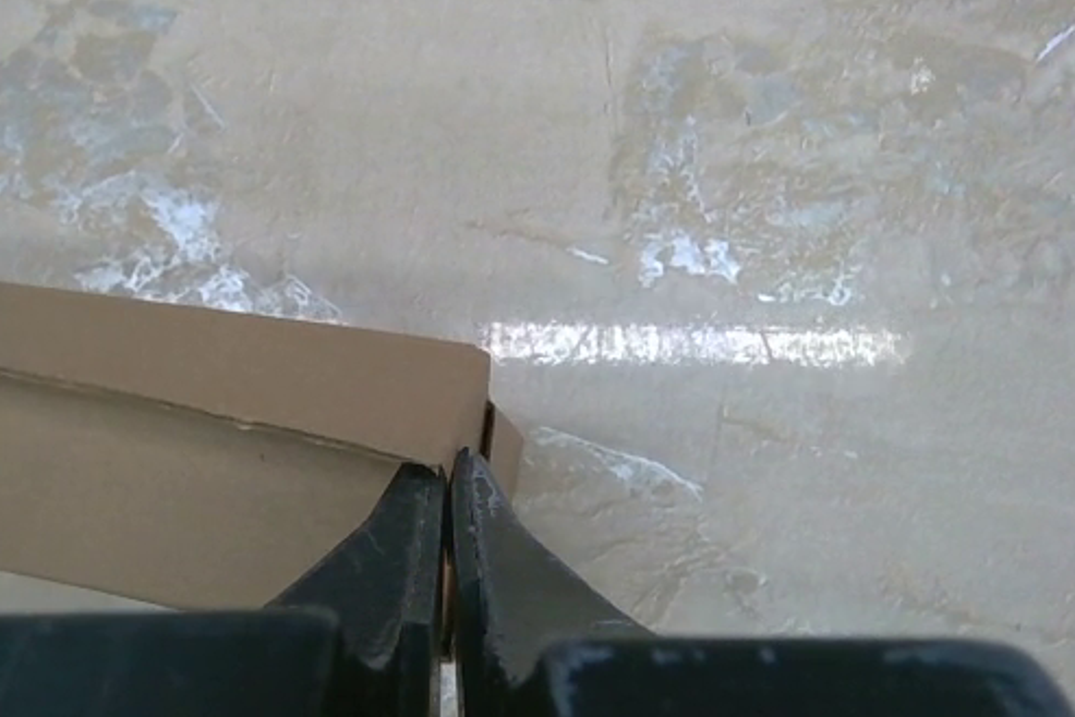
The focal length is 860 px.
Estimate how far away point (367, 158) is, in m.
0.274
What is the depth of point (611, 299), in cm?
25.8
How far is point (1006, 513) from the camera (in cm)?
23.7
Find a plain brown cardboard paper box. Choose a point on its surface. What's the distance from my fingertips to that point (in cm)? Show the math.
Where the fingertips would meet: at (447, 474), depth ≈ 14.9 cm
Plain brown cardboard paper box: at (160, 454), depth ≈ 17.1 cm
Forward = object depth − fingertip depth = 17.1 − 14.9 = 2.2 cm
Right of the fingertips ≈ -5.7 cm
Down from the fingertips ≈ -0.1 cm
Distance = √(forward² + right² + down²) = √(2.2² + (-5.7)² + (-0.1)²) = 6.1 cm
